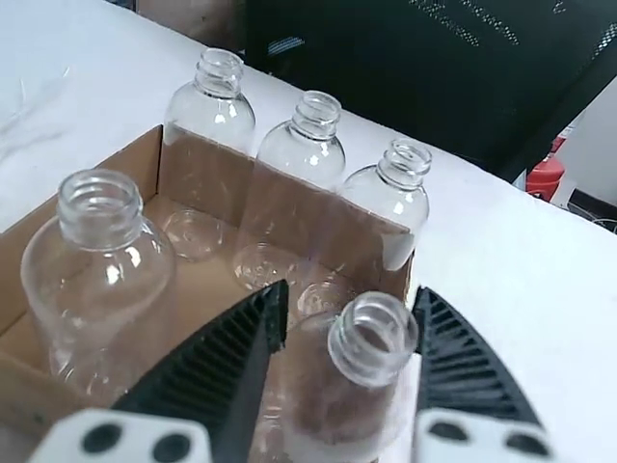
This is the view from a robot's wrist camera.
1. What's the straight distance from the spot at pixel x=519, y=122 over to the spot at pixel x=117, y=219, in mm?
approximately 536 mm
2. What's the straight distance from the spot at pixel x=512, y=107 over to the spot at pixel x=567, y=387, in mm?
approximately 369 mm
3. What's the straight distance from the spot at pixel x=83, y=258 over to the spot at pixel x=408, y=167, in mm?
approximately 123 mm
4. Which is nearer in depth, the spot at pixel x=512, y=107 or the spot at pixel x=83, y=258?
the spot at pixel x=83, y=258
